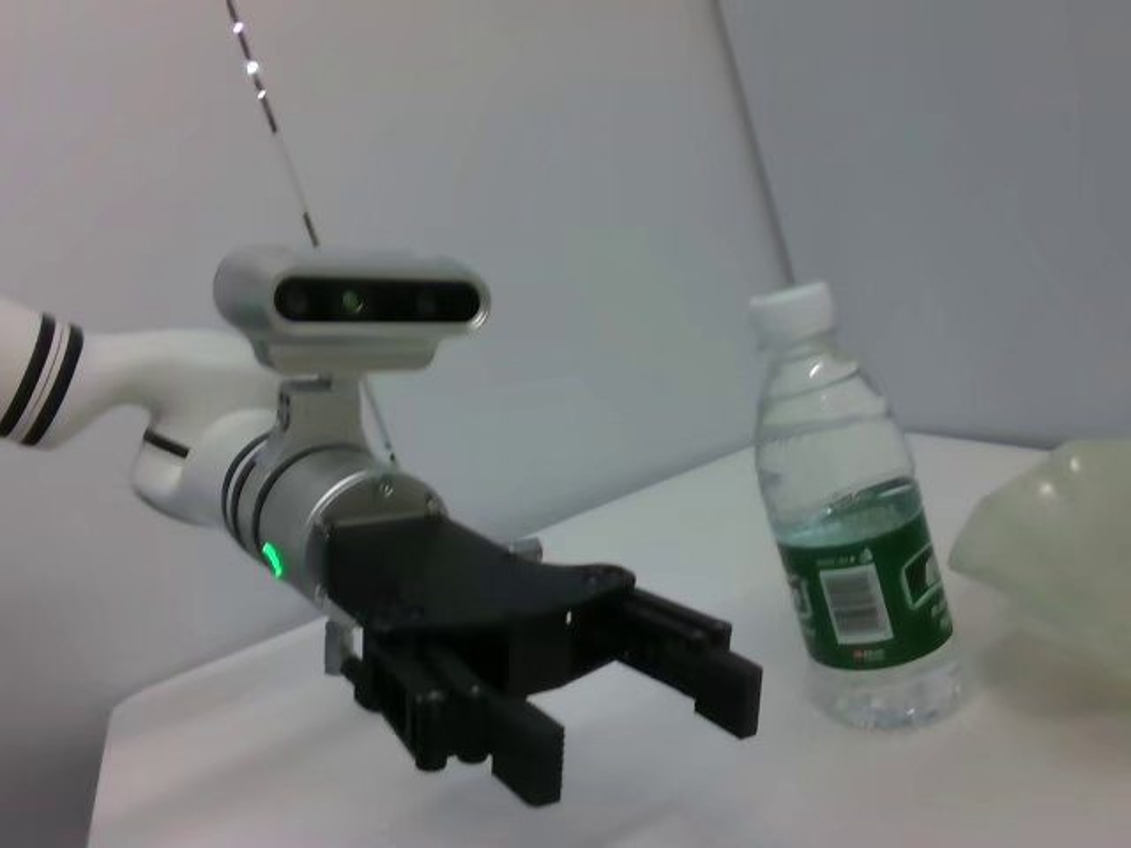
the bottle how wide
58 mm
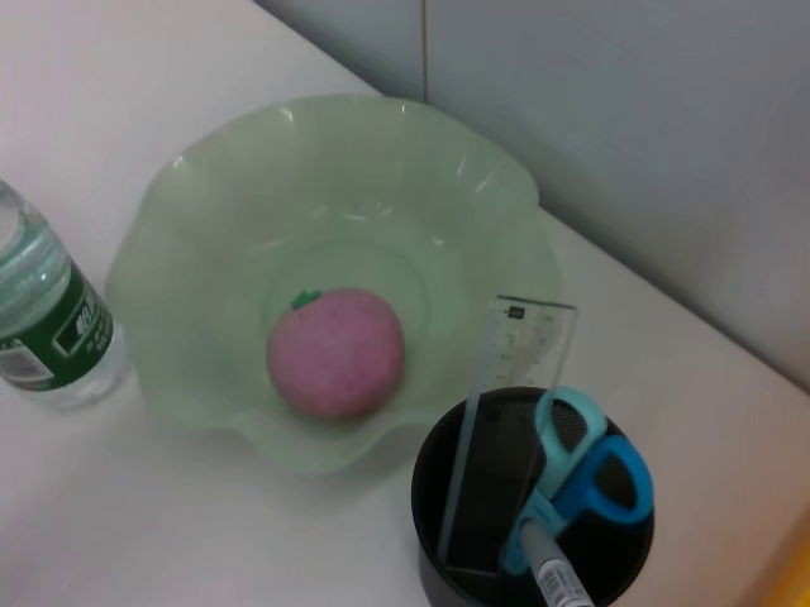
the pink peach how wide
66 mm
